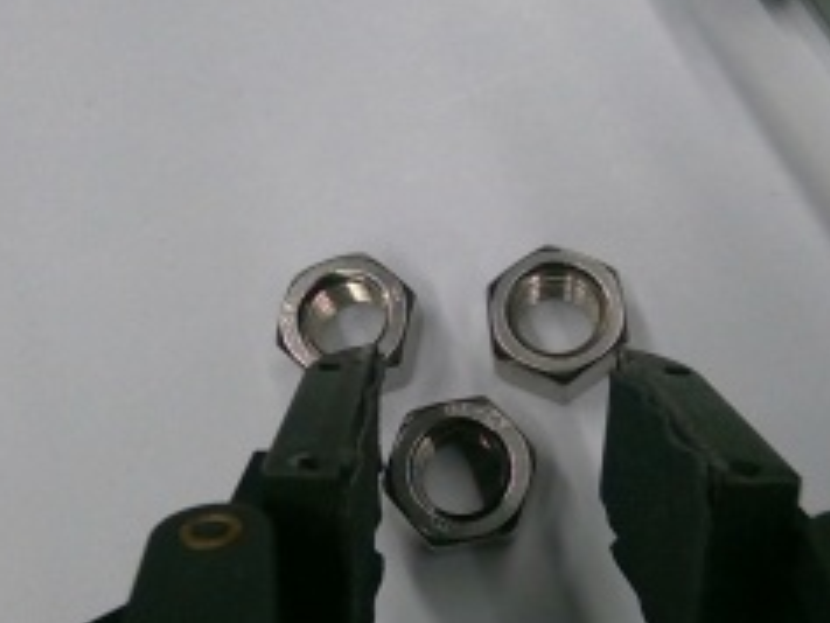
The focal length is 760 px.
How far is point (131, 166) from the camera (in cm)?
14.5
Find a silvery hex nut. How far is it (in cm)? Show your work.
Pixel: (467, 425)
Edges: (448, 405), (472, 539)
Size in the image = √((472 - 448)² + (539 - 405)²) = 136 px
True size ≈ 2.0 cm
Distance from the camera = focal length · true size / size in the image = 760 · 2.0 / 136 = 11.2 cm
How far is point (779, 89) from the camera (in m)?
0.13
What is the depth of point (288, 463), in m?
0.07
